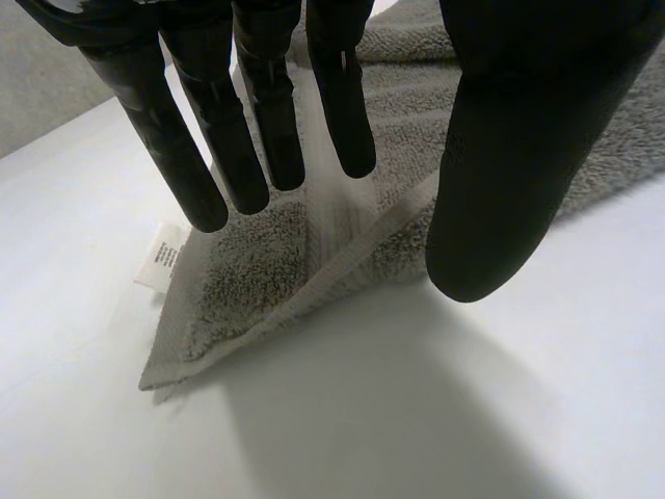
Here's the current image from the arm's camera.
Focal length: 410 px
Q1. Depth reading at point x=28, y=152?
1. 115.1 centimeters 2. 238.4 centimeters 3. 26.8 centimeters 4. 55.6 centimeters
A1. 4. 55.6 centimeters

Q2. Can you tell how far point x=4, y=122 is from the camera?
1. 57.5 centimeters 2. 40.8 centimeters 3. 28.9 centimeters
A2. 1. 57.5 centimeters

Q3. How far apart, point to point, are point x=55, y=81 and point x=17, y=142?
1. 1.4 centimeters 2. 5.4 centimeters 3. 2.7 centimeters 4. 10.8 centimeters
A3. 4. 10.8 centimeters

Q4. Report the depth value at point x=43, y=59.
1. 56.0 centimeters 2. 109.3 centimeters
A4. 1. 56.0 centimeters

